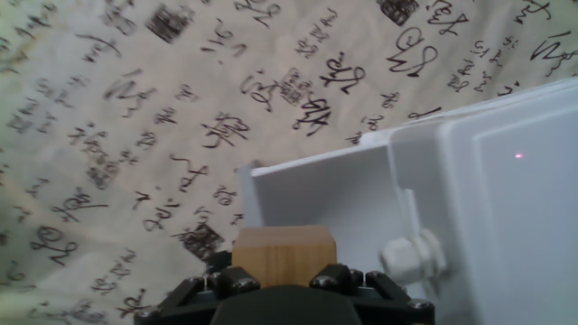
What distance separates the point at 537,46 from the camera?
42.7cm

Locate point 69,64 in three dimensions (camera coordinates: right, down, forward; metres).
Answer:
(-0.213, -0.091, 0.393)

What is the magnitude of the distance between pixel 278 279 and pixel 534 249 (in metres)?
0.180

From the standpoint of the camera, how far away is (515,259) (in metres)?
0.246

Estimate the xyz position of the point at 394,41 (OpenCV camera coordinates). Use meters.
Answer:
(0.104, -0.120, 0.416)

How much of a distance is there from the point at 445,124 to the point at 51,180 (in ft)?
1.170

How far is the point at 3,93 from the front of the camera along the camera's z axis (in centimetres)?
38.8

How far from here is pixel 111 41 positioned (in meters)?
0.396

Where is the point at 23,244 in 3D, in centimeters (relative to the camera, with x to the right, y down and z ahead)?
(-25.6, 8.1, 39.1)

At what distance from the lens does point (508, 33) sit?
1.392ft

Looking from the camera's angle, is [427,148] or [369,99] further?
[369,99]

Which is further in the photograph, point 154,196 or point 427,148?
point 154,196

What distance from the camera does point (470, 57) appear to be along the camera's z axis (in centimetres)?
42.2

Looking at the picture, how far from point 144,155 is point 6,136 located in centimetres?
12.9

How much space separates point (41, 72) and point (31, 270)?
0.189 metres

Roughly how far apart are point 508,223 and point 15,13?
0.455m

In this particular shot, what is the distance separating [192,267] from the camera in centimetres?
40.1

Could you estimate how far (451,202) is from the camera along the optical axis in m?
0.244

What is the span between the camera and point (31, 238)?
391 mm

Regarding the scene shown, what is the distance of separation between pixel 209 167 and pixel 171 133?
0.050m
